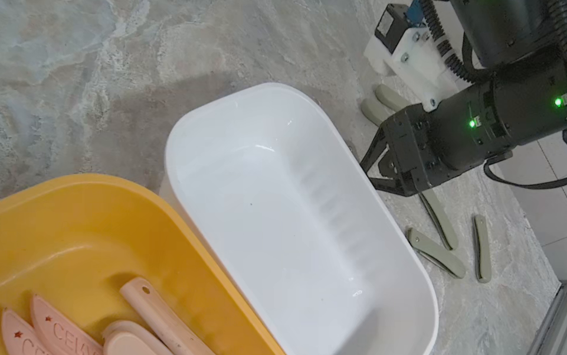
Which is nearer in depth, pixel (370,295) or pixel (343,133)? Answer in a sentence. Pixel (370,295) is the nearer one.
